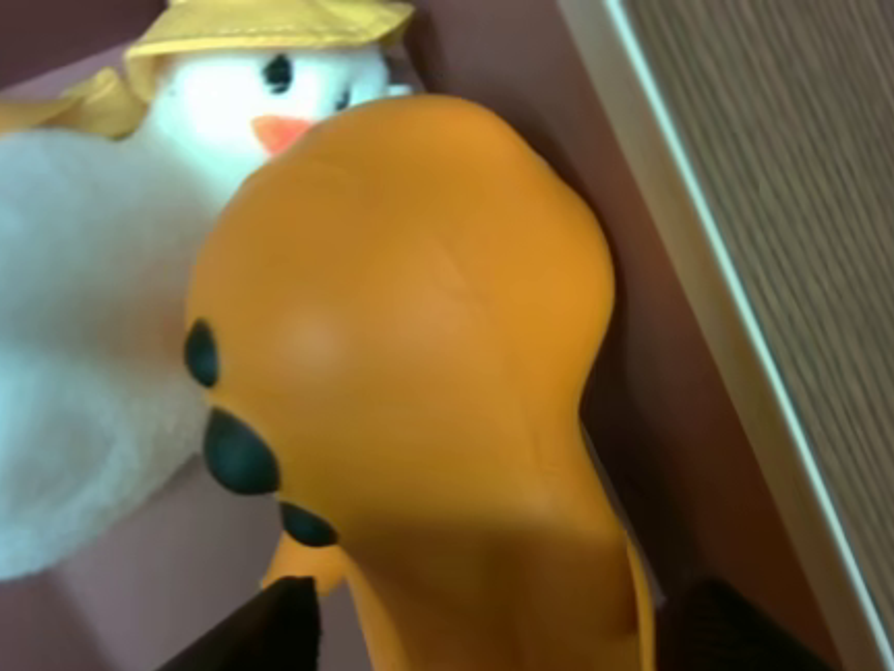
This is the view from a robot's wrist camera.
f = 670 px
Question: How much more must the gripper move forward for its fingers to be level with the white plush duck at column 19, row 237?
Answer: 19 millimetres

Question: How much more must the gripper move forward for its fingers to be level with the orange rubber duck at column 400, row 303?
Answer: 16 millimetres

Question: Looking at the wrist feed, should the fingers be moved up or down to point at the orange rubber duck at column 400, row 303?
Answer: Up

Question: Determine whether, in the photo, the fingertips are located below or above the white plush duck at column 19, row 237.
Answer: Below

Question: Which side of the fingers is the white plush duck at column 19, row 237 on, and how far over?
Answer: 65 millimetres to the left

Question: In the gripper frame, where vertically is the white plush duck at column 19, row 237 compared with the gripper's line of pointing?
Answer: 50 millimetres up

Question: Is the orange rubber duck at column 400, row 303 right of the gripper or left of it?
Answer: Left

